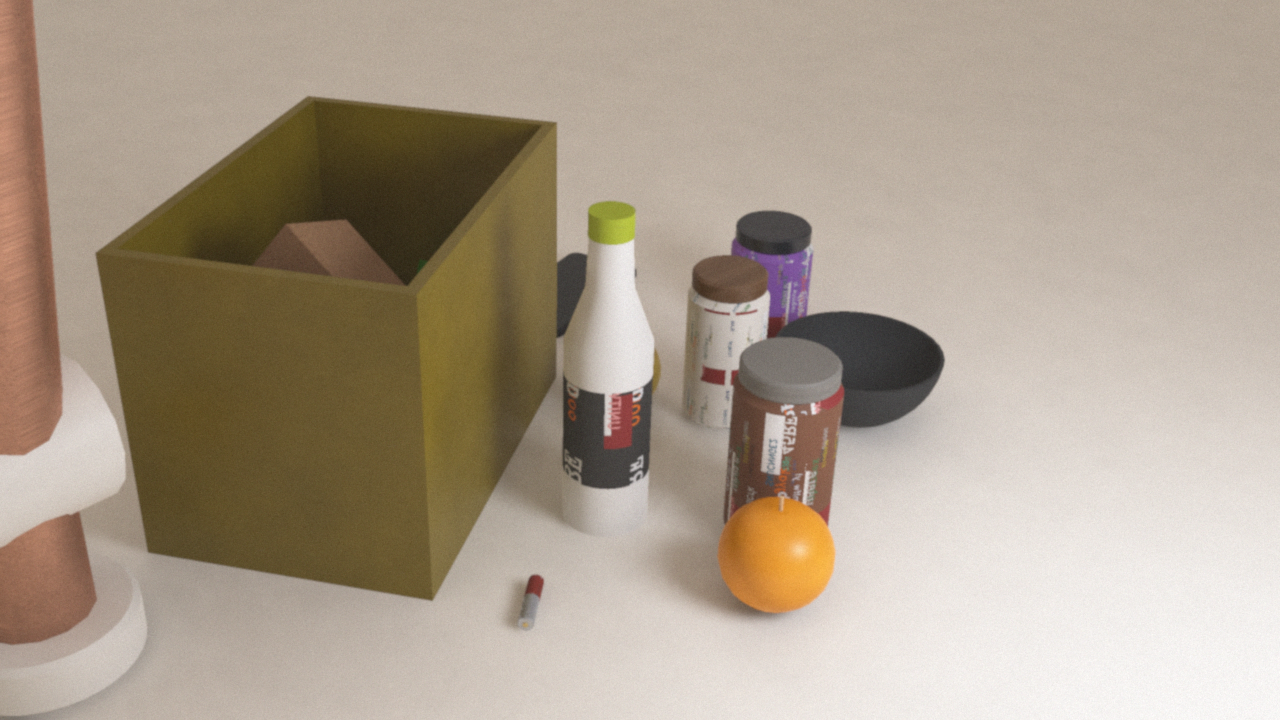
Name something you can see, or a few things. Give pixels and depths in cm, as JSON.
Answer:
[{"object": "bowl", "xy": [874, 362], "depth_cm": 115.1}, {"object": "bottle", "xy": [607, 385], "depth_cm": 90.1}]

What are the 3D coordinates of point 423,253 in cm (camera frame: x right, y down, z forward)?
(-17.3, -8.5, 111.2)

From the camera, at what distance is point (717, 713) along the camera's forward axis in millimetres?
813

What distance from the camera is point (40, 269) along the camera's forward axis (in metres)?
0.690

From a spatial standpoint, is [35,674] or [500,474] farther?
[500,474]

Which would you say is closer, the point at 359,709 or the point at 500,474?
the point at 359,709

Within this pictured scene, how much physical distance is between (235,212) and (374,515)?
0.251m

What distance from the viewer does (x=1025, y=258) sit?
1.385 metres

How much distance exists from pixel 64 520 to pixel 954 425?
65.8cm

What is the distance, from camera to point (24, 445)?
735 mm

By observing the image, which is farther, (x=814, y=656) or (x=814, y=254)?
(x=814, y=254)

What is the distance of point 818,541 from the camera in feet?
2.841

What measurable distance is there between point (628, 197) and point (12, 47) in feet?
3.008

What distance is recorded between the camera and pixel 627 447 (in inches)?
36.54

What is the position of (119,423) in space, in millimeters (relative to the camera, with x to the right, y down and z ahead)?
(-399, 49, 1067)

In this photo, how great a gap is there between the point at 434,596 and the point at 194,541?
165mm

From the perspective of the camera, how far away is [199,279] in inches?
32.05

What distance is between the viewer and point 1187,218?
4.880 ft
